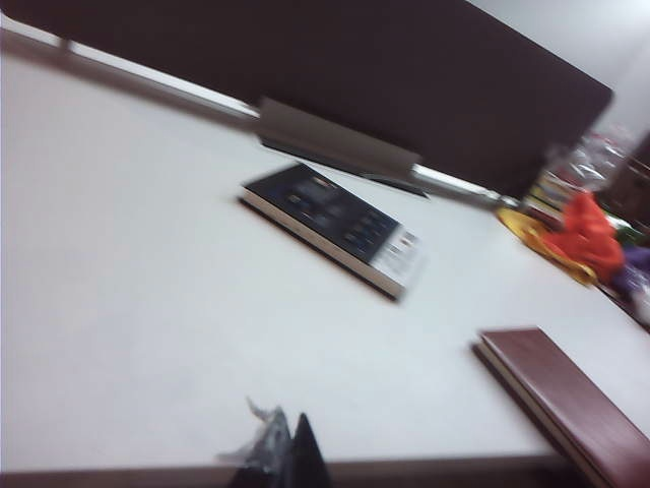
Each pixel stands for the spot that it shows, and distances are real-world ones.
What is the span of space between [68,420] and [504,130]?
100.1cm

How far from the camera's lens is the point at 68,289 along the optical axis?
361 millimetres

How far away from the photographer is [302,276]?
517mm

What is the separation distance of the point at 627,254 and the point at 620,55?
45.8 centimetres

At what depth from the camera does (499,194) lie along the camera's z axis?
116.4cm

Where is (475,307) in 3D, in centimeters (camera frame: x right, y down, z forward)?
(19.9, 8.7, 64.7)

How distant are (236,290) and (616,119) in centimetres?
112.0

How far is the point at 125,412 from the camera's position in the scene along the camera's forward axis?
11.82 inches

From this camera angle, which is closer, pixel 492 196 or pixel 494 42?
pixel 494 42

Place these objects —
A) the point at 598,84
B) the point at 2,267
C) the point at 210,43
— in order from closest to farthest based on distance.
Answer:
1. the point at 2,267
2. the point at 210,43
3. the point at 598,84

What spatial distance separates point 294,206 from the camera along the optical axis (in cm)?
59.5

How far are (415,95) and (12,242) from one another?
2.493 feet

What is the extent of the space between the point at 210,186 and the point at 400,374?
332 mm

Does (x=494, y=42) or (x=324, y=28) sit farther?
(x=494, y=42)

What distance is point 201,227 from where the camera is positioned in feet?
1.669

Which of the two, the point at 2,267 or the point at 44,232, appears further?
the point at 44,232

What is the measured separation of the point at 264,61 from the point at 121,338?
616 mm

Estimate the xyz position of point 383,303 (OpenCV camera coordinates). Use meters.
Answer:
(0.059, 0.069, 0.546)

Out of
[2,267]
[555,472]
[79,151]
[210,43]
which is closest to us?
[2,267]

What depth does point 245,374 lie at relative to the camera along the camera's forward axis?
1.209ft

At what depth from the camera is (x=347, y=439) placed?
1.183 feet

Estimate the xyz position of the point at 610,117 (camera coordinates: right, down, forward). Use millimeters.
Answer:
(670, -309, 1121)

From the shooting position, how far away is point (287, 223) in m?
0.579
